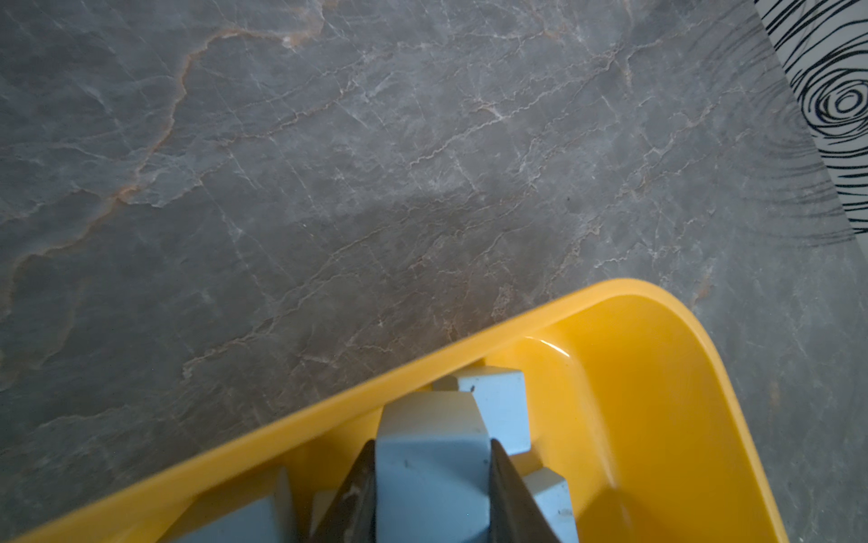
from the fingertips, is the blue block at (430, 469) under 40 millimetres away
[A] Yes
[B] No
A
